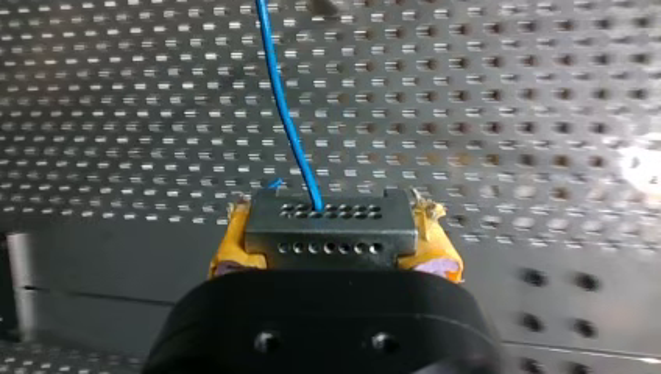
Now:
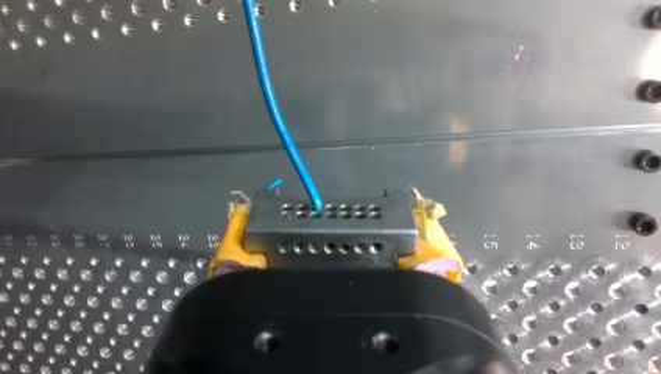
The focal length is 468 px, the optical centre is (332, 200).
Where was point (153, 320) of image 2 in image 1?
out of view
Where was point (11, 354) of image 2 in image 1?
out of view
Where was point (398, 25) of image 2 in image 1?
hidden
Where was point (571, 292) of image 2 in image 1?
out of view
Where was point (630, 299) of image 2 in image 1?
out of view
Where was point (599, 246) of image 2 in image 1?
out of view
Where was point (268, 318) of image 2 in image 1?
on the gripper
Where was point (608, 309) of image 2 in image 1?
out of view
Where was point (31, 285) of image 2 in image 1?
out of view
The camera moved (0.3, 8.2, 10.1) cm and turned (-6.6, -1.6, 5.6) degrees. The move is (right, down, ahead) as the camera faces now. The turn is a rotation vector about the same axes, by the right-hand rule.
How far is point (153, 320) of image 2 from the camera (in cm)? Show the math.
In image 1: out of view, so can't triangulate
Depth by eye: about 34.1 cm
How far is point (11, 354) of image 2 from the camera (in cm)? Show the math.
In image 1: out of view, so can't triangulate
Depth by eye: about 39.4 cm
